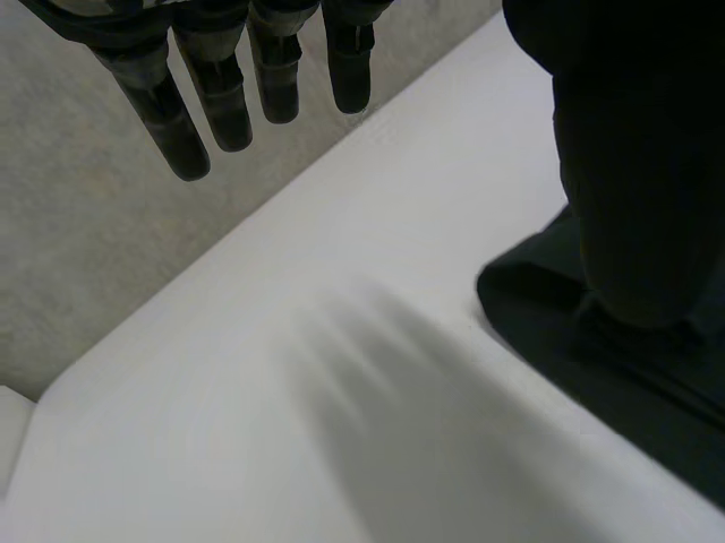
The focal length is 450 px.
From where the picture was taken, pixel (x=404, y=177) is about 18.3 inches away.
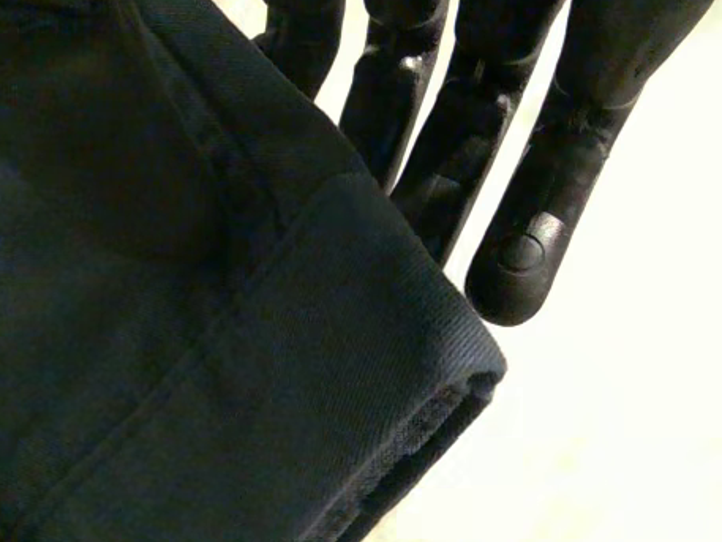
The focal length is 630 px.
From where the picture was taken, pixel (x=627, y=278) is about 30.5 inches away.
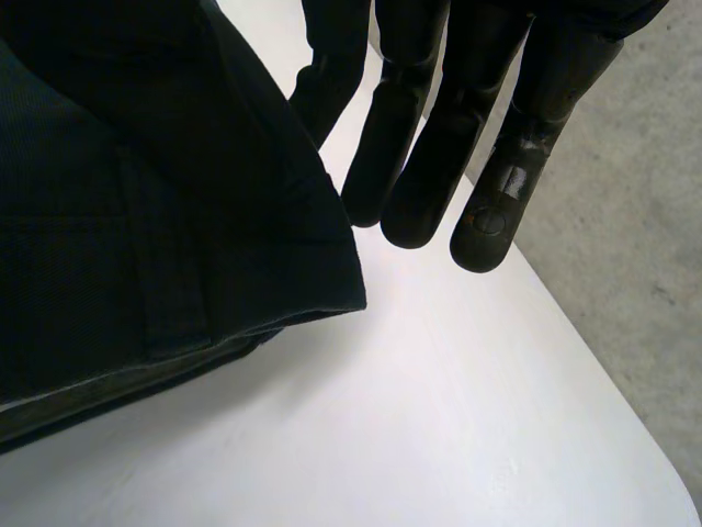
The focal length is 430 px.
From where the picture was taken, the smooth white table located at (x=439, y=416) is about 9.4 inches away.
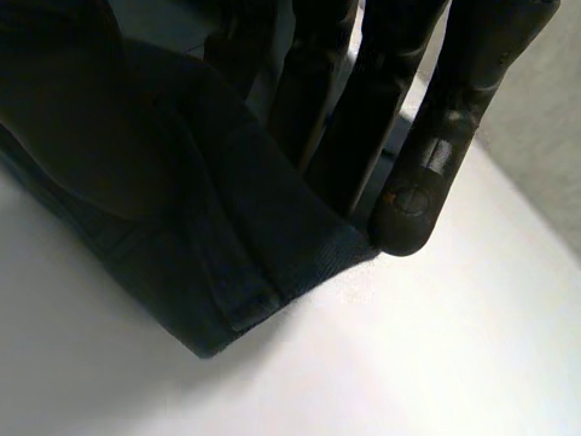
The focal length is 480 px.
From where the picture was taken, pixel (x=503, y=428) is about 10.0 inches away.
